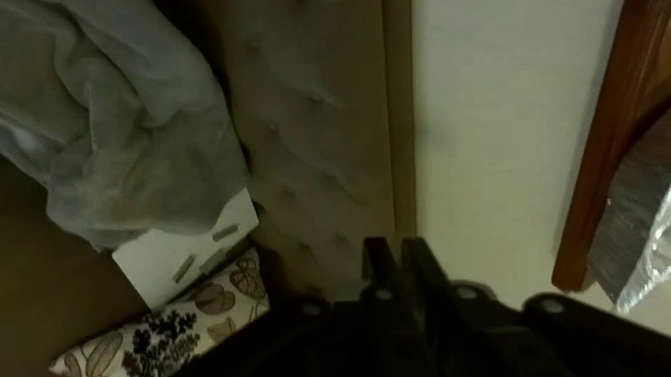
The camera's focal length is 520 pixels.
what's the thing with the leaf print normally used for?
It's a pillow or cushion, normally used to rest or lean on.
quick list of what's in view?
grey cloth, white flat item with slots, leaf-print cushion, tufted upholstery, wooden frame, shiny silvery material, black gripper
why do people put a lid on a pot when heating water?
The lid traps heat so the water boils faster.
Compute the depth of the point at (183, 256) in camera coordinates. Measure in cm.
106.2 cm
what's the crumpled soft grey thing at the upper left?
It's a piece of grey fabric, like a blanket or towel.
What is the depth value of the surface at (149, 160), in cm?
83.2 cm
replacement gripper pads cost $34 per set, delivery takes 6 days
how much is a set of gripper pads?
$34 per set
